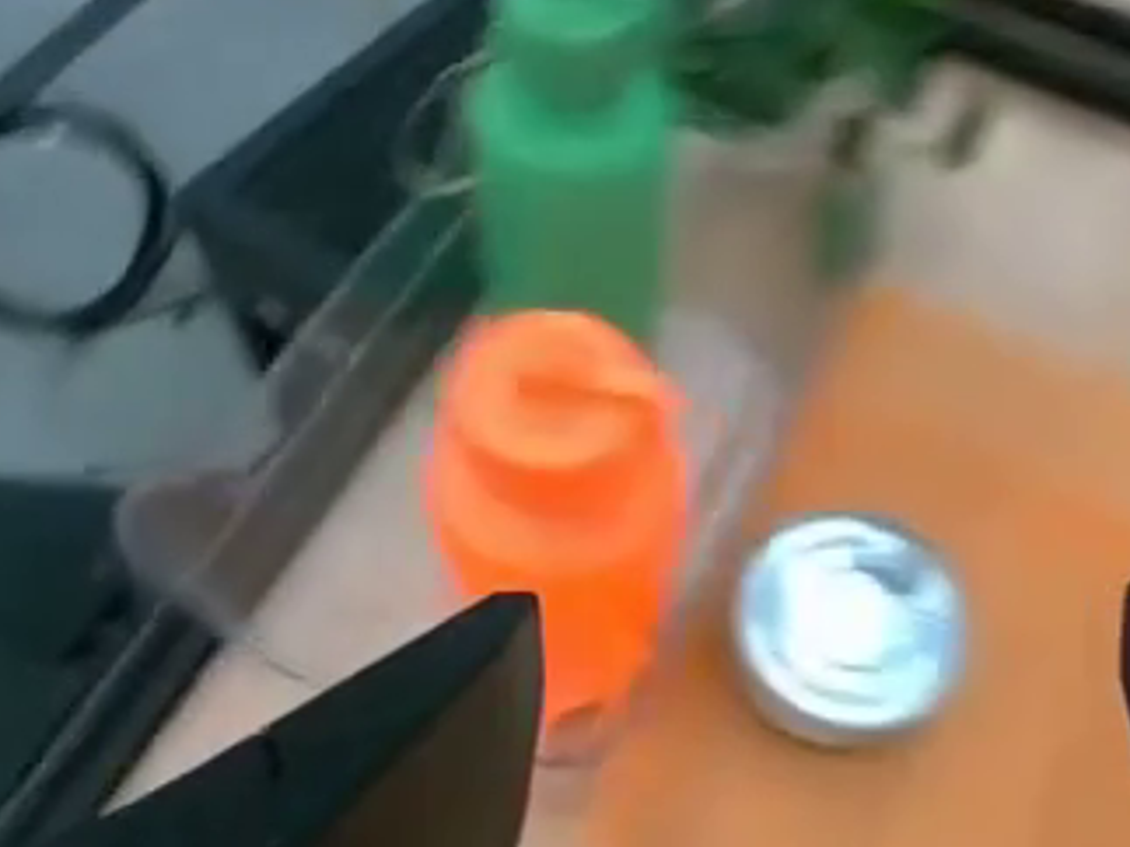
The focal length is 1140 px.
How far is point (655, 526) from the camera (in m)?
0.319
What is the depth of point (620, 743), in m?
0.419
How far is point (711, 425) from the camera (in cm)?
49.5
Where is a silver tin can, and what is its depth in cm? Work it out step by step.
Position in the image: (848, 593)
Endpoints: (732, 630), (963, 630)
Size in the image = 963 − 732 = 231 px
True size ≈ 8.6 cm
Distance from the camera = focal length × true size ÷ size in the image = 1140 × 8.6 ÷ 231 = 42.4 cm
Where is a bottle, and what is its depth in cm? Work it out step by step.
Position in the image: (568, 96)
Endpoints: (465, 127), (674, 144)
Size in the image = √((674 − 465)² + (144 − 127)²) = 210 px
True size ≈ 7.3 cm
Distance from the camera = focal length × true size ÷ size in the image = 1140 × 7.3 ÷ 210 = 39.6 cm
